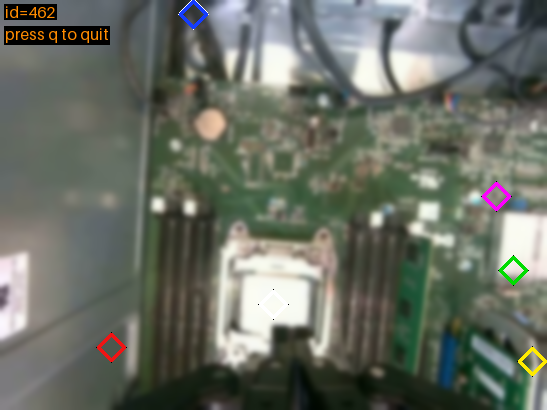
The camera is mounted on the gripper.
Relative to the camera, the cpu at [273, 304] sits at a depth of 21.8 centimeters.
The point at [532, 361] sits 15.3 centimeters from the camera.
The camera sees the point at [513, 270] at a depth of 20.7 centimeters.
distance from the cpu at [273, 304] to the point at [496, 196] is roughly 15.9 centimeters
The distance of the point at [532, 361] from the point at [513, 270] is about 7.0 centimeters.
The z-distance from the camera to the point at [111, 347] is 20.1 centimeters.
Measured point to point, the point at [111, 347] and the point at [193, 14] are 22.0 centimeters apart.
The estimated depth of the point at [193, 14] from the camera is 22.8 centimeters.
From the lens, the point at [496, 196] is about 21.6 centimeters away.
